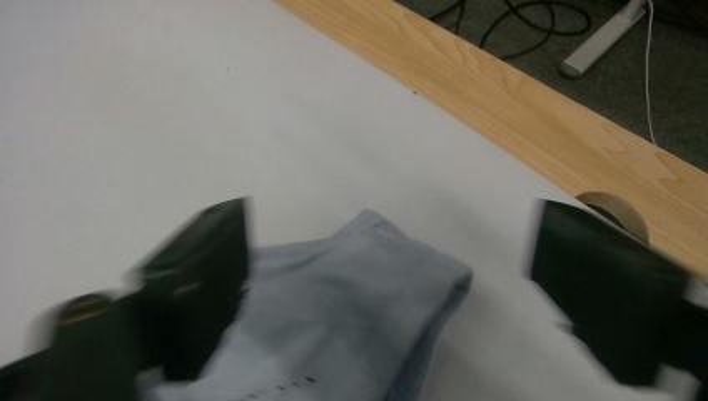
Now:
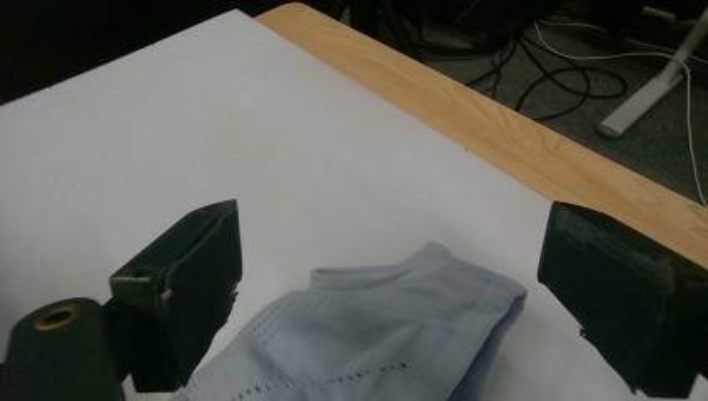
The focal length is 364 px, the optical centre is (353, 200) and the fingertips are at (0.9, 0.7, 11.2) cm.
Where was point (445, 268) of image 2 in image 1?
[370, 247]
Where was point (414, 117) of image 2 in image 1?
[355, 52]
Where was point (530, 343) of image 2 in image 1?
[478, 326]
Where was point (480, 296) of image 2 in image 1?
[410, 284]
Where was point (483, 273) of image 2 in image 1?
[417, 251]
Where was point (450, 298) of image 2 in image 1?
[373, 286]
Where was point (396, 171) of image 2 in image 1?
[330, 119]
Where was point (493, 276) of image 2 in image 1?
[430, 255]
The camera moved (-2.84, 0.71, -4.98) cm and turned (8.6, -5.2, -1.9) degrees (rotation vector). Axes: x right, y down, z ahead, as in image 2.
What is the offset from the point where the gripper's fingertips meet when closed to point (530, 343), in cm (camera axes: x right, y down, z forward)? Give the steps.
In image 1: (478, 326)
Lens distortion: small
Corrected for the turn = (478, 326) rotated by (-8.6, 5.2, 1.9) degrees = (521, 403)
Disparity in y = 403 - 343 = 60 px
Pixels from centre = 403 - 200 = 203 px
Depth = (focal length * move down - pixels from centre * move ahead) / disparity = (364 * 0.71 - 203 * (-4.98)) / 60 = (258.44 - (-1010.94)) / 60 = 1269.38 / 60 = 21.2 cm
Right of the camera = (x - centre x) * depth / focal length = (530 - 353) * 21.2 / 364 = 10.3 cm
Down from the camera = (y - centre y) * depth / focal length = (343 - 200) * 21.2 / 364 = 8.3 cm
Offset = (right, down, depth) - fingertips = (10.3, 8.3, 21.2) - (0.9, 0.7, 11.2) = (9.4, 7.6, 10.0) cm
Between the fingers? no
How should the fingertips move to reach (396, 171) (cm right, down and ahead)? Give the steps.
In image 1: (330, 119)
Lens distortion: small
Corrected for the turn = (330, 119) rotated by (-8.6, 5.2, 1.9) degrees = (365, 175)
Disparity in x = 365 - 396 = -31 px
Pixels from centre = 365 - 353 = 12 px
Depth = (focal length * move right - pixels from centre * move ahead) / disparity = (364 * (-2.84) - 12 * (-4.98)) / (-31) = (-1033.76 - (-59.76)) / (-31) = -974 / (-31) = 31.4 cm
Right of the camera = (x - centre x) * depth / focal length = (396 - 353) * 31.4 / 364 = 3.7 cm
Down from the camera = (y - centre y) * depth / focal length = (171 - 200) * 31.4 / 364 = -2.5 cm
Offset = (right, down, depth) - fingertips = (3.7, -2.5, 31.4) - (0.9, 0.7, 11.2) = (2.8, -3.2, 20.2) cm
Between the fingers? no
